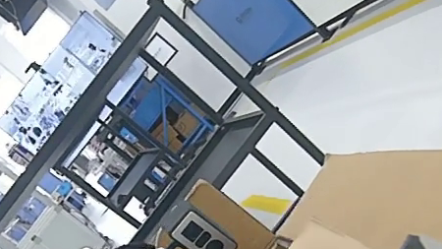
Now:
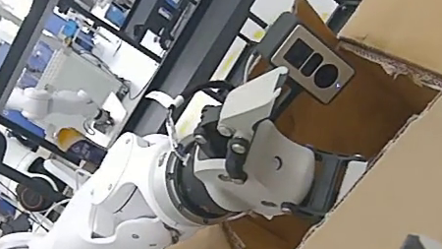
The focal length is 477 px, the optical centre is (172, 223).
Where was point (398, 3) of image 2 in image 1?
[330, 208]
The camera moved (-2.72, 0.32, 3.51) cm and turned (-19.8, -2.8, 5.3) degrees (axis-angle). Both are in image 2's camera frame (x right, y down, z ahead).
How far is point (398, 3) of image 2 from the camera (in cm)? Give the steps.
Match in image 1: (330, 208)
Lens distortion: too large to triangulate
Estimated depth ≈ 42.9 cm
